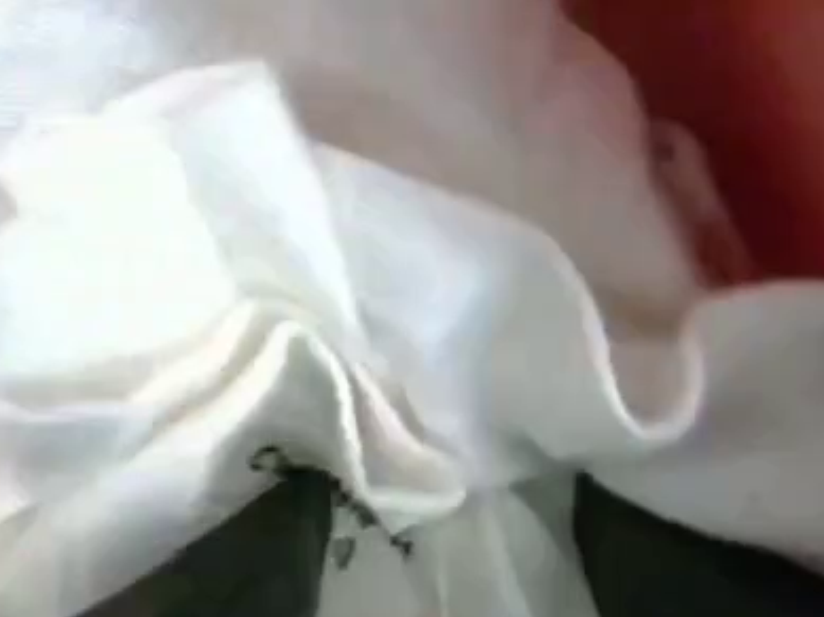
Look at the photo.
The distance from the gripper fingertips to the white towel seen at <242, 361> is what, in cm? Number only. 4.2
